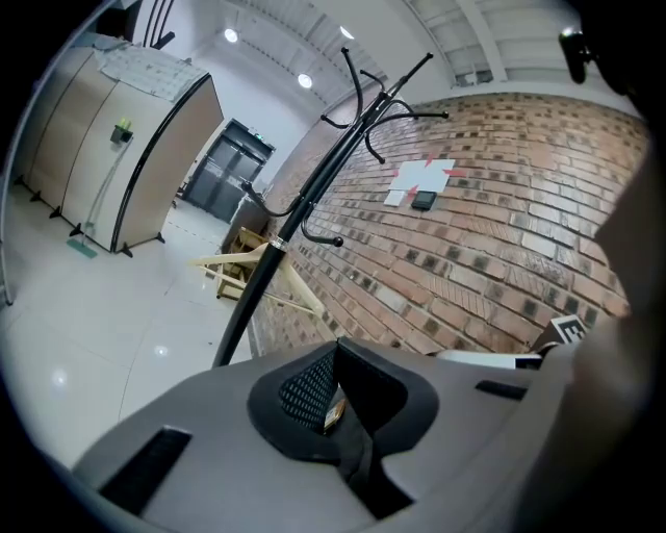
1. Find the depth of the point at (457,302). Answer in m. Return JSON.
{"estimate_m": 0.368}
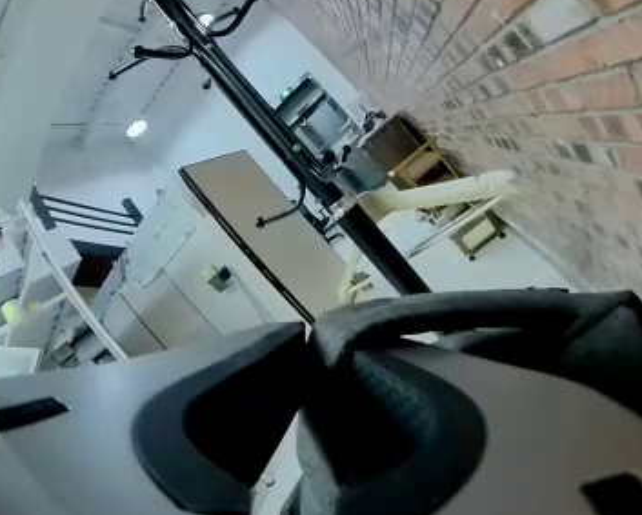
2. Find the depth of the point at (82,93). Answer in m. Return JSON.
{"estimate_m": 3.552}
